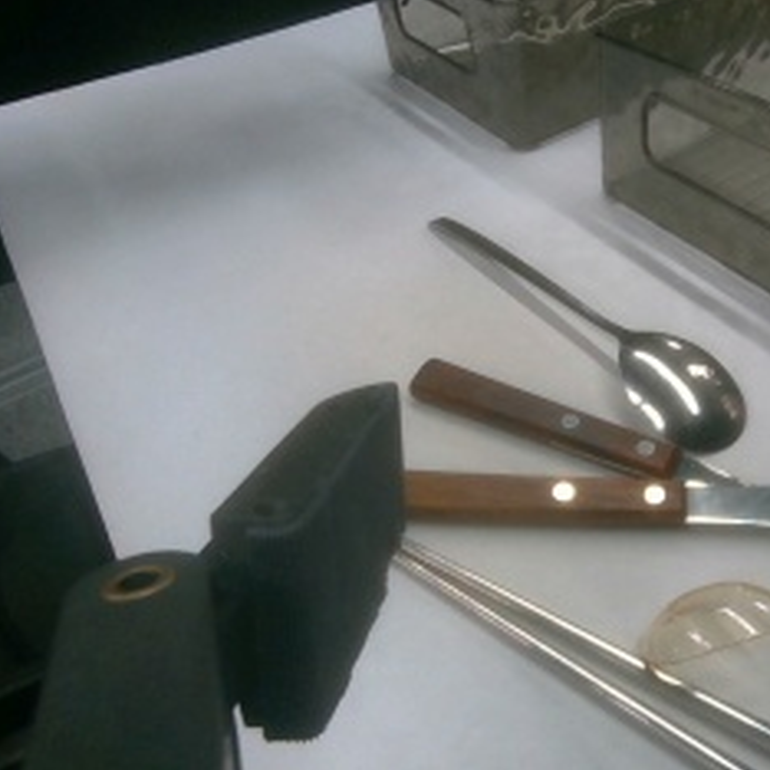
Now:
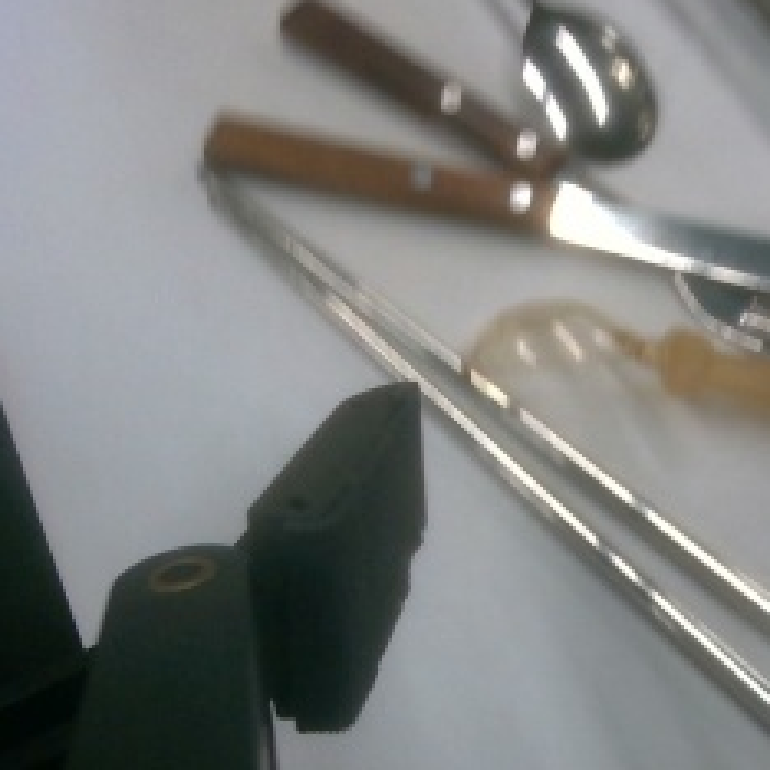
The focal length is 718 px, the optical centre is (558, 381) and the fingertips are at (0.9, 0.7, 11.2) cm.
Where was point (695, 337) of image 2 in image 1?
out of view
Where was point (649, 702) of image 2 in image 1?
out of view
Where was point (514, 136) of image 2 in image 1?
[633, 444]
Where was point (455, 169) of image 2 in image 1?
[588, 480]
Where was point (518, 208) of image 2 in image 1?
[654, 504]
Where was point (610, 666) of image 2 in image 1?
out of view
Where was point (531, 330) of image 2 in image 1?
[699, 616]
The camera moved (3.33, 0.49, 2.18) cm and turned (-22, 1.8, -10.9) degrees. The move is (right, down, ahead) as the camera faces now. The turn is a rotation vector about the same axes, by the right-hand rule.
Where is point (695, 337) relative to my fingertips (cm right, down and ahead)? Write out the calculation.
In image 1: out of view, so can't triangulate
Estimated depth ≈ 17.8 cm
Right of the camera = (x − centre x) × depth / focal length = (695 − 558) × 17.8 / 718 = 3.4 cm
Down from the camera = (y − centre y) × depth / focal length = (337 − 381) × 17.8 / 718 = -1.1 cm
Offset = (right, down, depth) − fingertips = (3.4, -1.1, 17.8) − (0.9, 0.7, 11.2) = (2.5, -1.8, 6.6) cm
If I closed now, would that point be between the fingertips? no
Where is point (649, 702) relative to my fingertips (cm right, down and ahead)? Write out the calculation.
In image 1: out of view, so can't triangulate
Estimated depth ≈ 15.9 cm
Right of the camera = (x − centre x) × depth / focal length = (649 − 558) × 15.9 / 718 = 2.0 cm
Down from the camera = (y − centre y) × depth / focal length = (702 − 381) × 15.9 / 718 = 7.1 cm
Offset = (right, down, depth) − fingertips = (2.0, 7.1, 15.9) − (0.9, 0.7, 11.2) = (1.1, 6.4, 4.7) cm
If I closed now, would that point be between the fingertips? no
